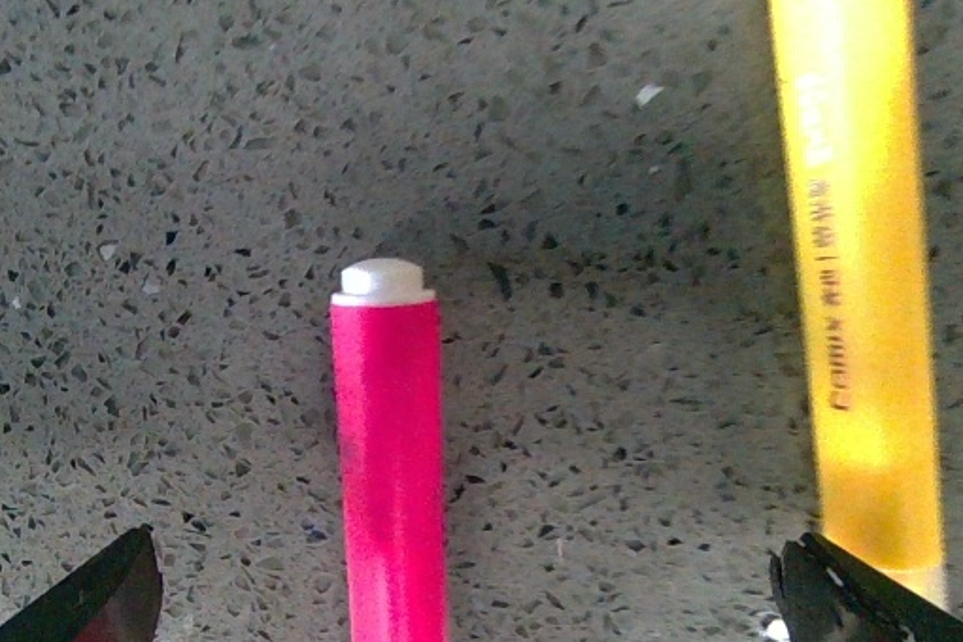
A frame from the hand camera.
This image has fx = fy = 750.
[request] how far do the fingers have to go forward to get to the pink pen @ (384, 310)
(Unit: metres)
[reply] 0.023 metres
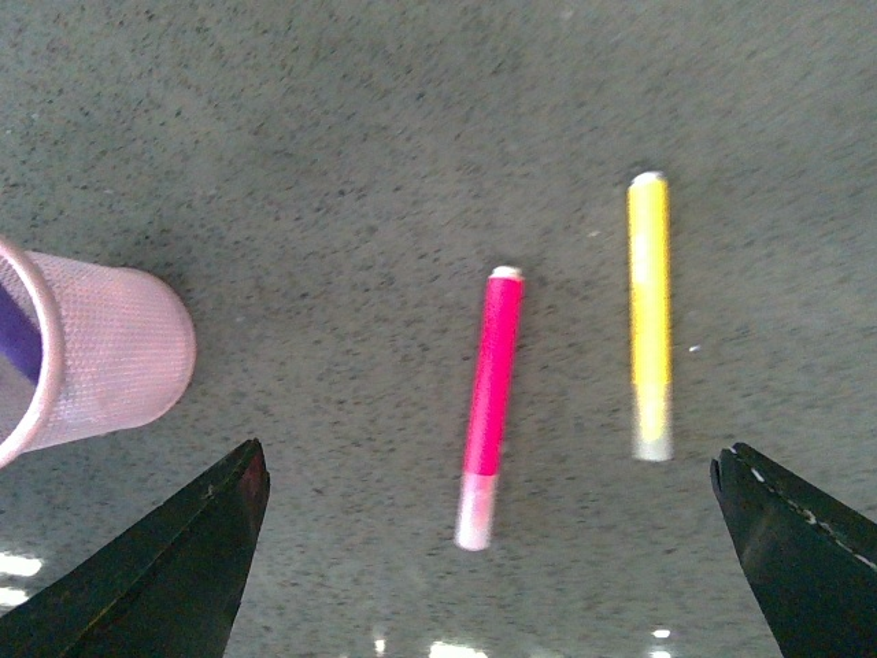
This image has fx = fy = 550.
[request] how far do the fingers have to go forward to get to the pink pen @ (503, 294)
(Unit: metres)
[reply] 0.153 metres
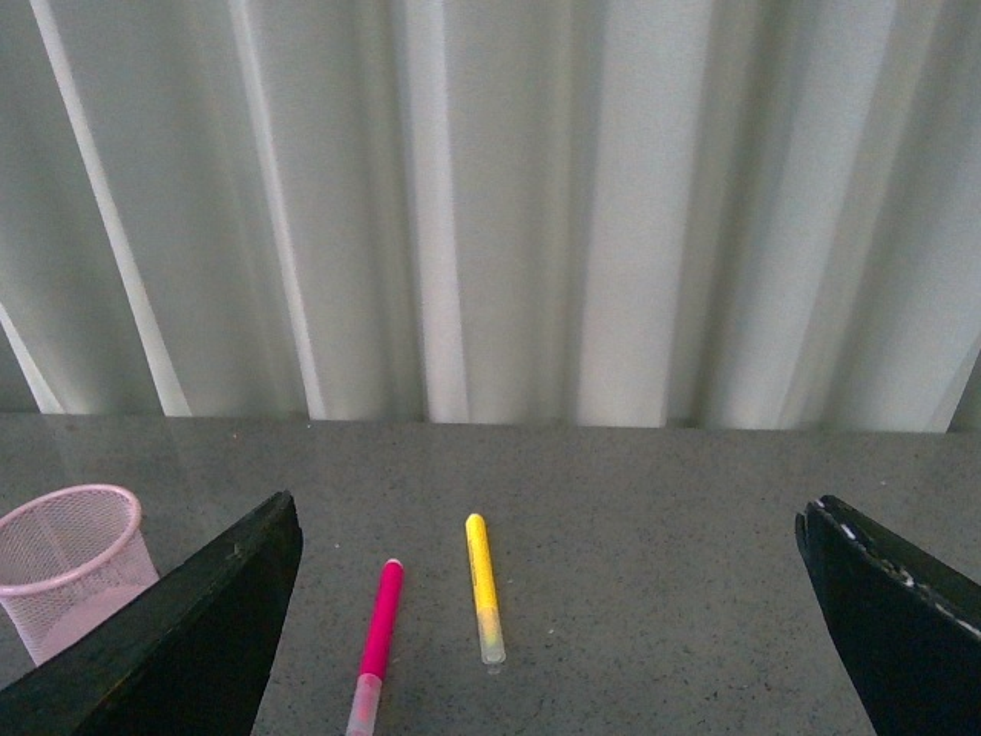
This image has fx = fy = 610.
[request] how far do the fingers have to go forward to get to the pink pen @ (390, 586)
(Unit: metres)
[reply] 0.233 metres
